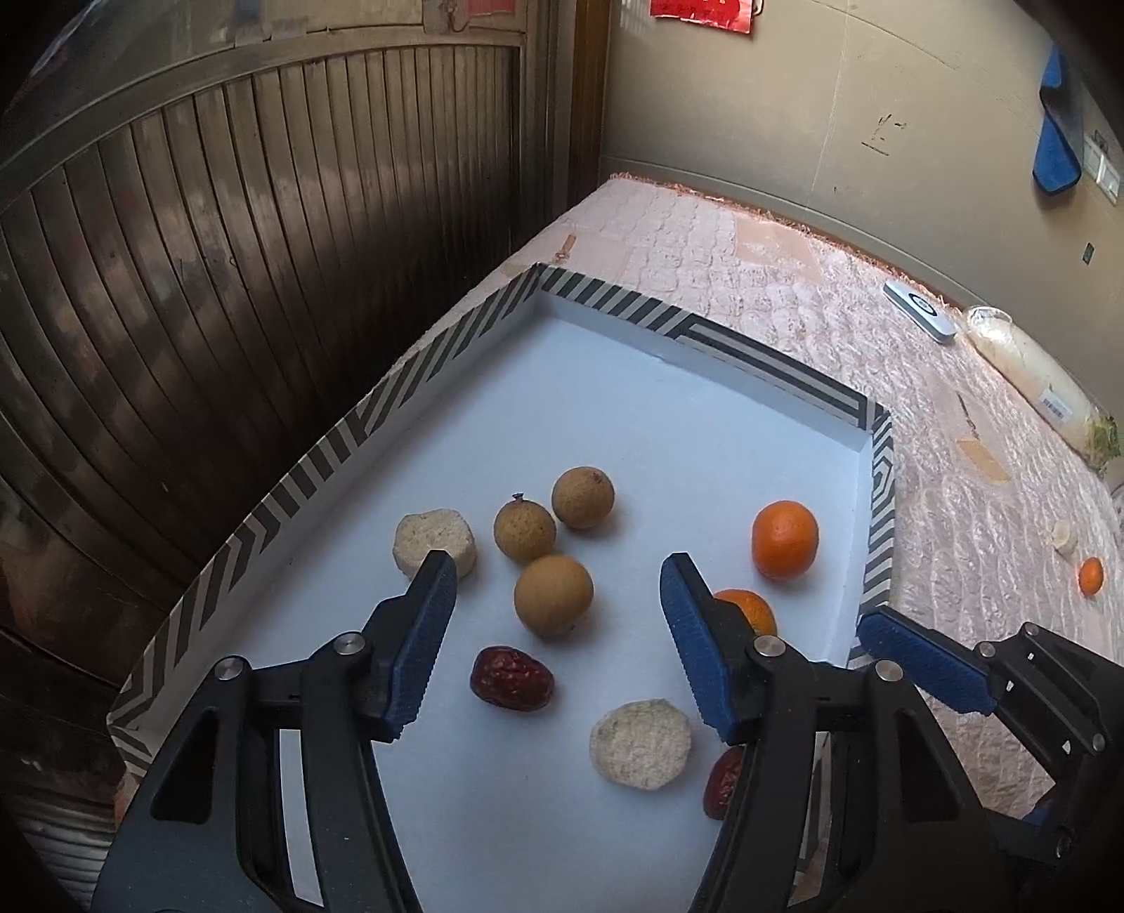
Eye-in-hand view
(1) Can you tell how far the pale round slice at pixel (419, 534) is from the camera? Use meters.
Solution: 0.151 meters
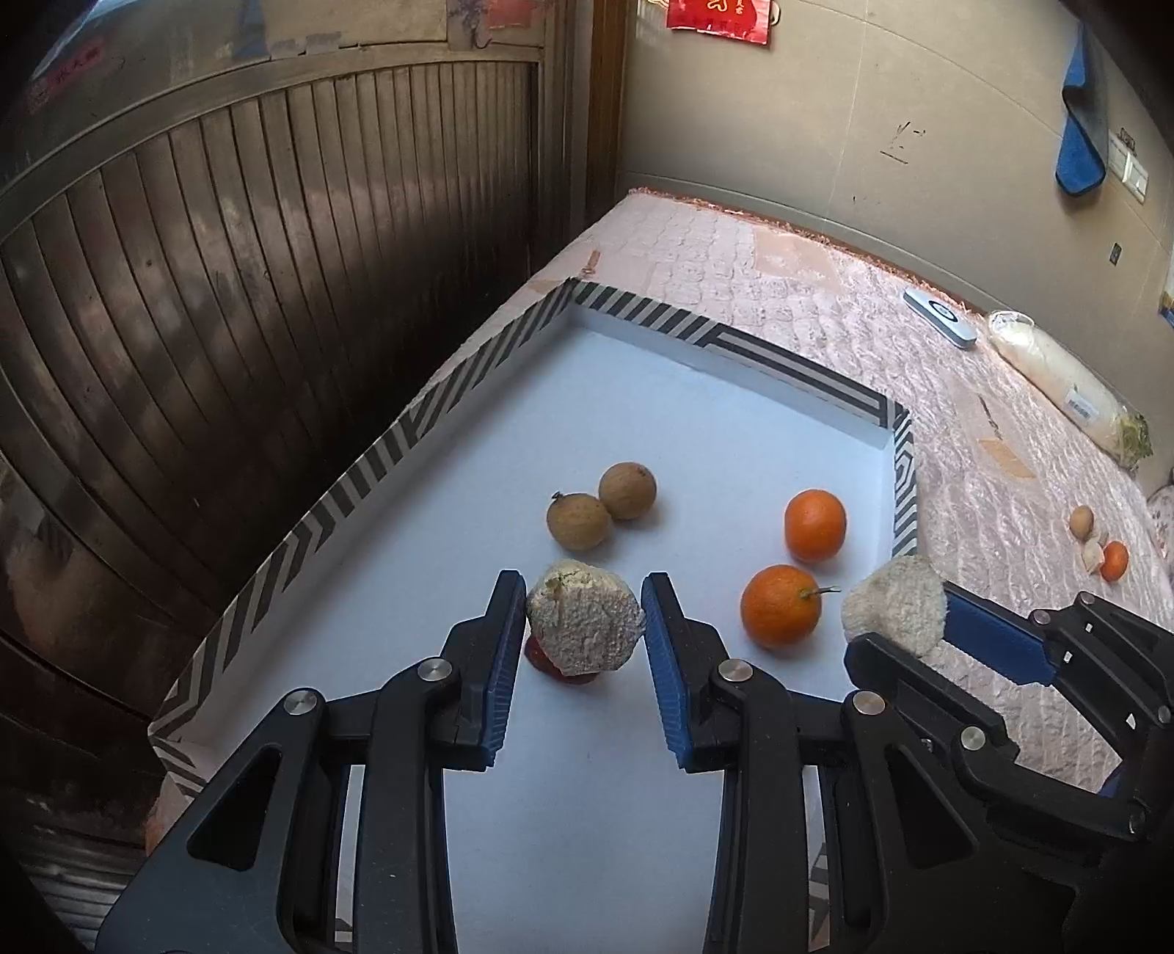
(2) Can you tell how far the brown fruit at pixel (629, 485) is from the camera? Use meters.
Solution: 0.182 meters
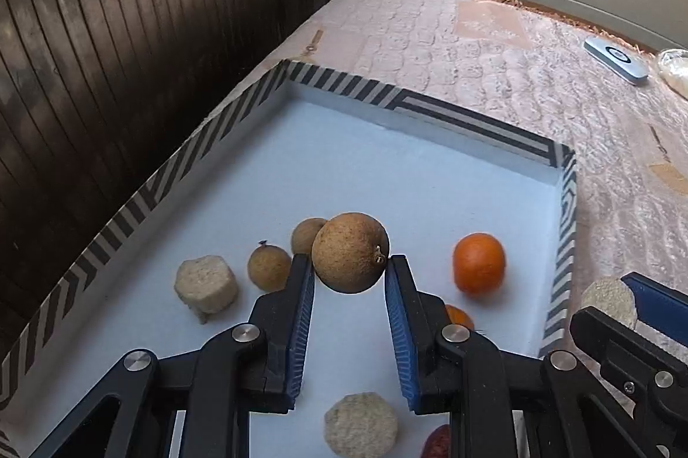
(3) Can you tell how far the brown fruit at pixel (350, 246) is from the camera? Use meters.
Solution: 0.109 meters
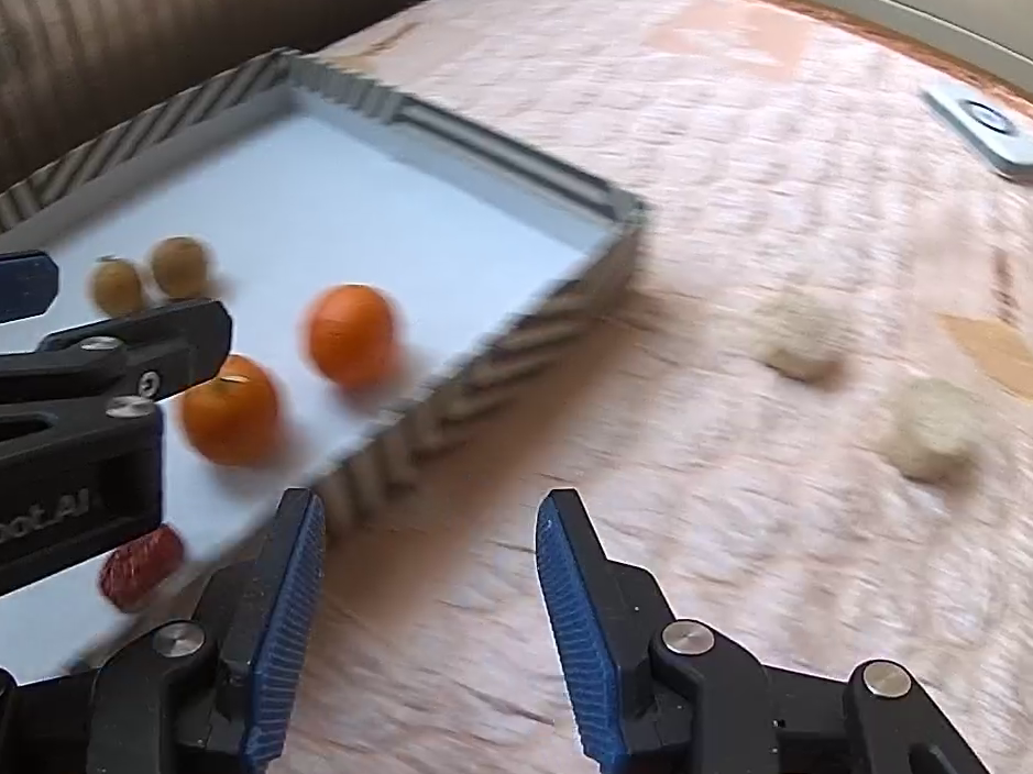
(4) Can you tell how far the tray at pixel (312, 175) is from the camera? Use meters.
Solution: 0.303 meters
